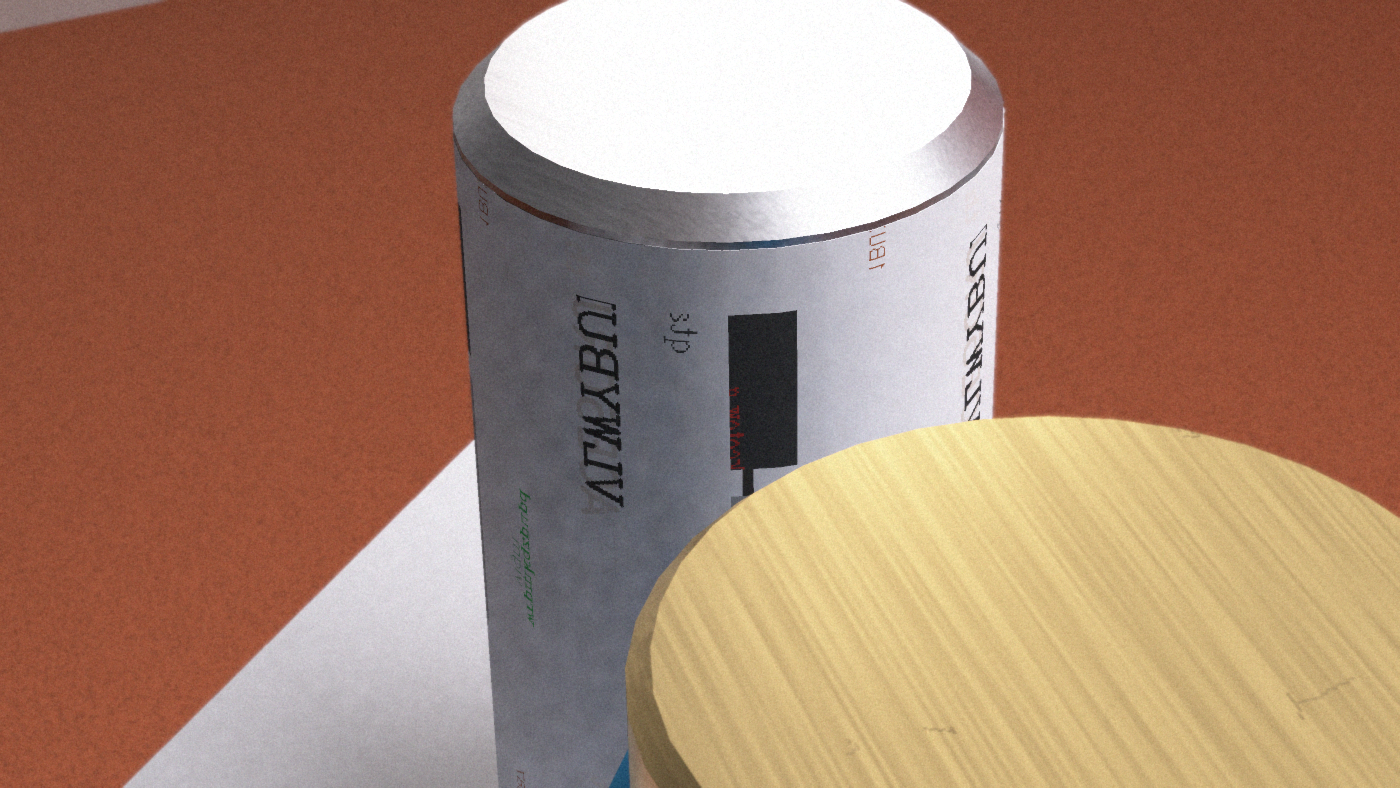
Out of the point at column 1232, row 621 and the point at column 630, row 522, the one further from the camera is the point at column 630, row 522.
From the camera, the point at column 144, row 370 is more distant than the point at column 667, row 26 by 256.8 centimetres.
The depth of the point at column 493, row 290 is 36.0 centimetres.
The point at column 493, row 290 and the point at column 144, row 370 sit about 263.3 centimetres from each other.
